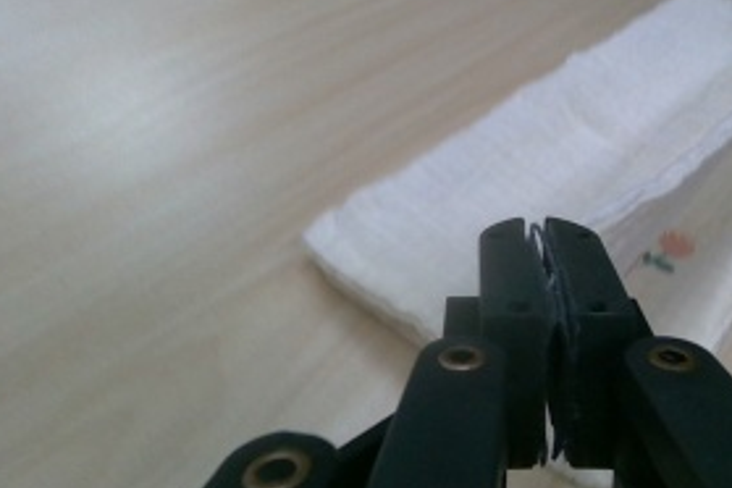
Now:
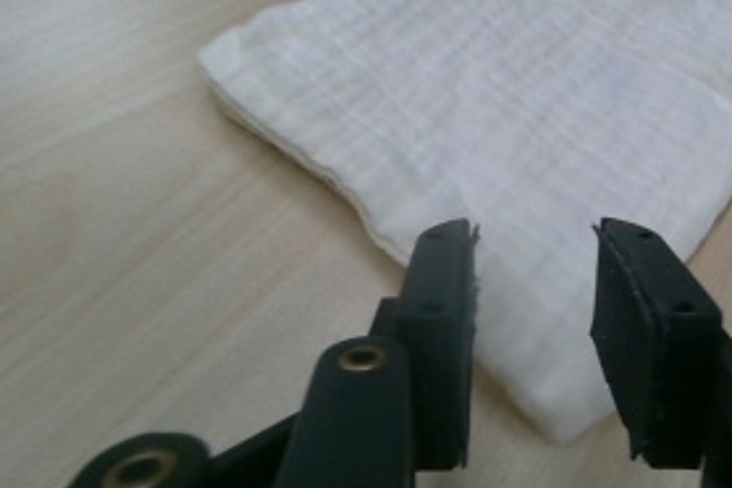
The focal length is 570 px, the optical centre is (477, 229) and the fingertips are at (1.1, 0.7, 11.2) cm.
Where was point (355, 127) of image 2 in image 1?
[431, 278]
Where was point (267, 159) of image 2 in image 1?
[366, 325]
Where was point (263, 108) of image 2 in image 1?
[353, 268]
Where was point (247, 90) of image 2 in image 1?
[341, 255]
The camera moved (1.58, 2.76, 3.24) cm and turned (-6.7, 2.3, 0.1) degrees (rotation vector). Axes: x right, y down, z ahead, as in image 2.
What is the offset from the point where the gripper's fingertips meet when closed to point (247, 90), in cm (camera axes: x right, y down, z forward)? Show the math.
In image 1: (341, 255)
Lens distortion: small
Without the rotation = (341, 255) rotated by (6.7, -2.3, -0.1) degrees = (316, 188)
Disparity in y = 188 - 90 = 98 px
Pixels from centre = 188 - 229 = -41 px
Depth = (focal length * move down - pixels from centre * move ahead) / disparity = (570 * 2.76 - (-41) * 3.24) / 98 = (1573.2 - (-132.84)) / 98 = 1706.04 / 98 = 17.4 cm
Right of the camera = (x - centre x) * depth / focal length = (247 - 477) * 17.4 / 570 = -7.0 cm
Down from the camera = (y - centre y) * depth / focal length = (90 - 229) * 17.4 / 570 = -4.2 cm
Offset = (right, down, depth) - fingertips = (-7.0, -4.2, 17.4) - (1.1, 0.7, 11.2) = (-8.1, -4.9, 6.2) cm
Between the fingers? no
